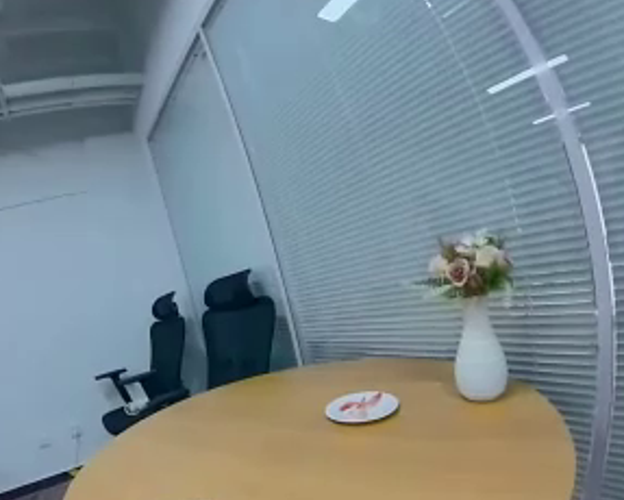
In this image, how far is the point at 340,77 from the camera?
3.498 ft

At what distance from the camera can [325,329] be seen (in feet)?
4.266

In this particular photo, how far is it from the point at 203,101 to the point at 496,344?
1641mm

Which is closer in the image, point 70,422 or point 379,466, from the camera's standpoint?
point 379,466

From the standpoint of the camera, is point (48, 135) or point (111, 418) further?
point (48, 135)

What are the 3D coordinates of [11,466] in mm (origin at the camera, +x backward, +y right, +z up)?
(-1249, -1964, -1392)

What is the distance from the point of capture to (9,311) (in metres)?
1.565

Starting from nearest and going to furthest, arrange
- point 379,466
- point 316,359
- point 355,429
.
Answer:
point 379,466
point 355,429
point 316,359

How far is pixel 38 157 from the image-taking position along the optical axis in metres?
1.964

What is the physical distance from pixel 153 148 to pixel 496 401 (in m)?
2.438

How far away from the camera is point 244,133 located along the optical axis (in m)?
1.454

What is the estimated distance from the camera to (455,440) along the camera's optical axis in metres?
0.482

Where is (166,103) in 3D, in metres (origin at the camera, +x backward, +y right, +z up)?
(-1.951, -0.840, 0.970)

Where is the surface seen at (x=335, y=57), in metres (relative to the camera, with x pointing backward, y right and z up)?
(-1.059, 0.101, 0.603)

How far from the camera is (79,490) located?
15.84 inches

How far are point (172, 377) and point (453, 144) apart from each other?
183.2 cm

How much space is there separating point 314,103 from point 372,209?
41.5 cm

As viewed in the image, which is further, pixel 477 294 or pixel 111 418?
pixel 111 418

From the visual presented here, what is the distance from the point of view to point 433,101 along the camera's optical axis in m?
0.881

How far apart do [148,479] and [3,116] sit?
8.073 feet

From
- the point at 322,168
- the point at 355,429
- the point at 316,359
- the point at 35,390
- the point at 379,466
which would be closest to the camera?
the point at 379,466

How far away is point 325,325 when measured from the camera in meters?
1.298

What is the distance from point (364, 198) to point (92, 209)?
2.016 metres
